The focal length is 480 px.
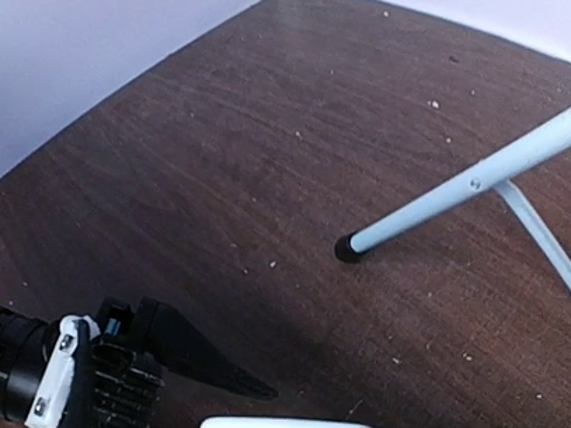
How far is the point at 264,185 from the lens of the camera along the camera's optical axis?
0.42m

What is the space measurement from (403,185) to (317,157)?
0.279 ft

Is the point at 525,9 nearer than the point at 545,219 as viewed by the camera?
No

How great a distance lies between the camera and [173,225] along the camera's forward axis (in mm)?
410

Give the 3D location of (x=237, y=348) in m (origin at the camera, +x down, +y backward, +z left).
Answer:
(0.094, -0.321, 0.033)

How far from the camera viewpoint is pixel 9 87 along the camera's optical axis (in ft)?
1.74

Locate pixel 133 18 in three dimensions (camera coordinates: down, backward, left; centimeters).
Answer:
(-28.0, -61.6, 21.0)

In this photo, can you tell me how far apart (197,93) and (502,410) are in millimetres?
456

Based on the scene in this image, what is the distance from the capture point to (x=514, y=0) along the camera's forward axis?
1.654 feet

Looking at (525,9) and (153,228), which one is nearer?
(153,228)

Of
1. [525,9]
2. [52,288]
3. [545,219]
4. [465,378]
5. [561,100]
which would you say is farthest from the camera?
[525,9]

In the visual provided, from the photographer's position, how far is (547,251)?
0.739 feet

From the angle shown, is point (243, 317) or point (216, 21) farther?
point (216, 21)

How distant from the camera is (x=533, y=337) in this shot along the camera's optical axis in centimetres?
28.7

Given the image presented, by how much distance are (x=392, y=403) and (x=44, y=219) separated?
0.38 metres

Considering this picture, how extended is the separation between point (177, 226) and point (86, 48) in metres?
0.34

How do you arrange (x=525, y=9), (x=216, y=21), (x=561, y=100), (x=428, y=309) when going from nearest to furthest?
(x=428, y=309) → (x=561, y=100) → (x=525, y=9) → (x=216, y=21)

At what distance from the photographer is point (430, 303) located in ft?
1.04

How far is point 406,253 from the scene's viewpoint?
1.148 ft

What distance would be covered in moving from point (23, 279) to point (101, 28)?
1.215 feet

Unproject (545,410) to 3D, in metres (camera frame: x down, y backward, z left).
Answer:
(0.120, -0.253, -0.167)

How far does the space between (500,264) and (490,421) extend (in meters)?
0.12

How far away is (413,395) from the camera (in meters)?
0.28
